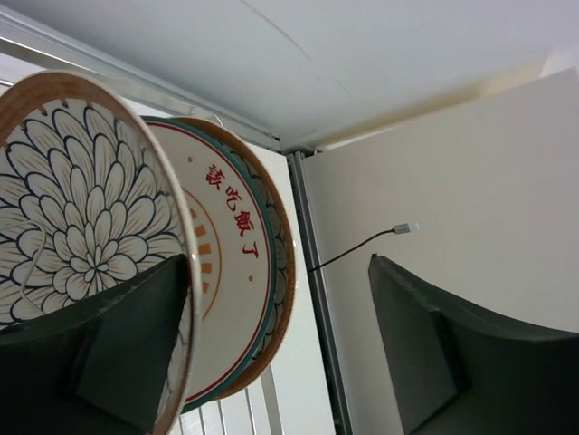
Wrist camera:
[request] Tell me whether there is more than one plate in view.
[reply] Yes, there are several plates in view.
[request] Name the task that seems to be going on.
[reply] Handling plates in a rack
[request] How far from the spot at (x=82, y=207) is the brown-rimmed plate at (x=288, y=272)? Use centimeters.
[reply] 11.7
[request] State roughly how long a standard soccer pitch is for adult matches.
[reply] A standard adult soccer pitch is roughly 105 metres long.
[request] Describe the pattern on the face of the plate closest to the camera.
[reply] Dark-outlined, layered flower petals on white
